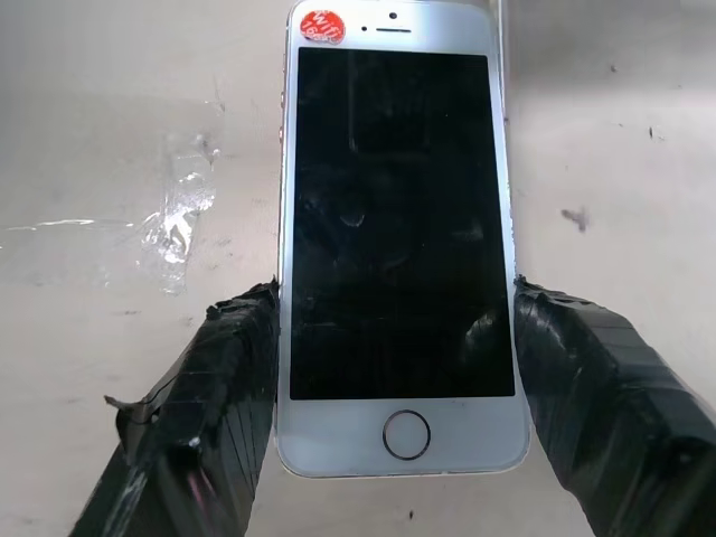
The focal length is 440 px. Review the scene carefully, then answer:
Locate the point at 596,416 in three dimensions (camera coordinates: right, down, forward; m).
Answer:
(0.036, 0.022, 0.065)

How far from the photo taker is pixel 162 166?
124mm

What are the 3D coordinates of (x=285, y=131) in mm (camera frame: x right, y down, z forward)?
(-17, -34, 110)

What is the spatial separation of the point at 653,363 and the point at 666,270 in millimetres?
81

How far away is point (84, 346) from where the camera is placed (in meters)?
0.11

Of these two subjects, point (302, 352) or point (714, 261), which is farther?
point (714, 261)

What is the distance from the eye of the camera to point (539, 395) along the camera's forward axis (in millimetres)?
86

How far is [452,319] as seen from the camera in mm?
100

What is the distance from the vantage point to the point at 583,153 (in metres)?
0.13

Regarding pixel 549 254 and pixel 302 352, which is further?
pixel 549 254

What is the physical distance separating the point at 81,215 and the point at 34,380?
0.147 feet

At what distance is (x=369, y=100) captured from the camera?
11.1cm

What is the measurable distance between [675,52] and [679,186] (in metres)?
0.05

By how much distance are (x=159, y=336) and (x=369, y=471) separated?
0.209ft

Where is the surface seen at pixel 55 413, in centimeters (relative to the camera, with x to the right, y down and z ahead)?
(-7.5, 3.7, 11.0)

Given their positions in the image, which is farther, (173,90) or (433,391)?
(173,90)

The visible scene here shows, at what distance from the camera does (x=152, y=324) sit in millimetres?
116

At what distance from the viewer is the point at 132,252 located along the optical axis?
0.391 ft

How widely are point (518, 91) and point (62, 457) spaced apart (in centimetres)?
16.1

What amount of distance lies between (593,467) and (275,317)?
0.210 feet

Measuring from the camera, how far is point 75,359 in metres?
0.11
